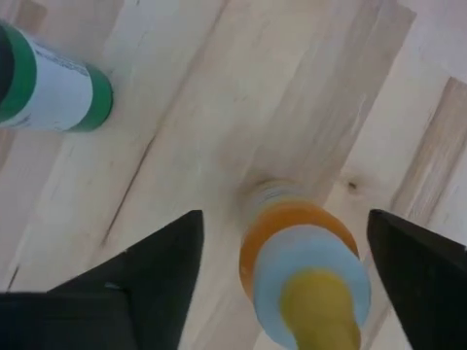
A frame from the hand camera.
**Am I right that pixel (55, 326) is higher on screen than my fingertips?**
No

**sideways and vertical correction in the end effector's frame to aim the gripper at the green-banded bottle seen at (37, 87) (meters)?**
Left 0.08 meters; up 0.05 meters

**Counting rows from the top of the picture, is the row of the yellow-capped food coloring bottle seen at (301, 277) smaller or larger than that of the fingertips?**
Larger

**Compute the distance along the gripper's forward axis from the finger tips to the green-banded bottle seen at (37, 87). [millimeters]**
About 6 millimeters

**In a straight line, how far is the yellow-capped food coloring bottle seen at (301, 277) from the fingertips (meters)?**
About 0.04 meters

